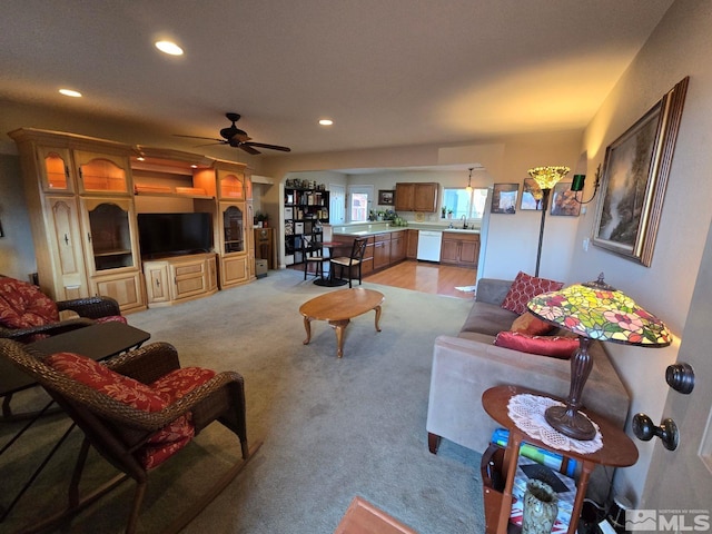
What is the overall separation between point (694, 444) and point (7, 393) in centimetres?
238

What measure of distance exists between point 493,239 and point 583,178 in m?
1.50

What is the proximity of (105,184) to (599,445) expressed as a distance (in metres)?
4.87

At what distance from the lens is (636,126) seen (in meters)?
1.68

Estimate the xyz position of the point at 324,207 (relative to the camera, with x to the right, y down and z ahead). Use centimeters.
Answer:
(-83, -156, 780)

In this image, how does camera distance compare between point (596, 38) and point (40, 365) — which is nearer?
point (40, 365)

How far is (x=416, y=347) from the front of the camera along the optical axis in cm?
306

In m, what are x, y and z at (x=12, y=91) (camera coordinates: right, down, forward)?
(-3.17, -1.62, 2.75)

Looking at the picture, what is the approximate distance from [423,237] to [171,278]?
5.66 m

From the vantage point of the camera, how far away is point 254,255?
5535mm

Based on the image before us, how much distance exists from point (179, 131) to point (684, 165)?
5024 mm

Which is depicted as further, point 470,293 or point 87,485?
point 470,293

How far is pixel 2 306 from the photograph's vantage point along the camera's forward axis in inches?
82.6

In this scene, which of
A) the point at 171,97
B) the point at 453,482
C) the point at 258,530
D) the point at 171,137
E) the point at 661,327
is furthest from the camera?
the point at 171,137

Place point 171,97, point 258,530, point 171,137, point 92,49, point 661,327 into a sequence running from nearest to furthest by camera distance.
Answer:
point 661,327, point 258,530, point 92,49, point 171,97, point 171,137

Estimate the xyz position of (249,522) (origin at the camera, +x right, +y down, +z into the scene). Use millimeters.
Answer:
(-476, 1143, 1330)

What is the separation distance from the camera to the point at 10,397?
6.27ft

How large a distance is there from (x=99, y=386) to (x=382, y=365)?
204cm

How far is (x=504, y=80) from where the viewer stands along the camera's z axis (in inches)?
89.6

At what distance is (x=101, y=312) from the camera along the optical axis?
2584mm

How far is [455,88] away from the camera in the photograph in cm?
244

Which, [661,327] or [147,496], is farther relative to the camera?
[147,496]

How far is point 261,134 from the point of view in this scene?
13.4 feet
